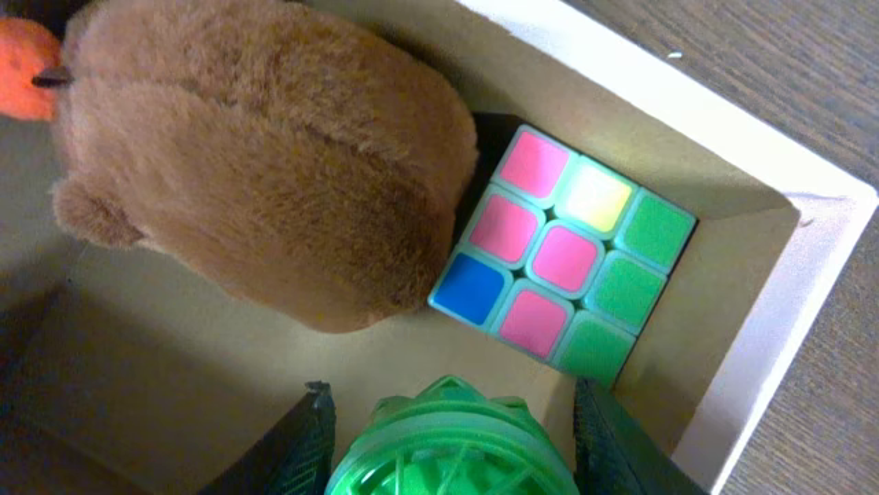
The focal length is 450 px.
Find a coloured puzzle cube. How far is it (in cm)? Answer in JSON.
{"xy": [566, 255], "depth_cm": 11.0}
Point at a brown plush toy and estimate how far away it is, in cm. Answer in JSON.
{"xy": [267, 142], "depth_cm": 7.7}
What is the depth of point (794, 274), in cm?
7.5
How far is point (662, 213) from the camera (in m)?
0.111
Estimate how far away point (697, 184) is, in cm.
9.6
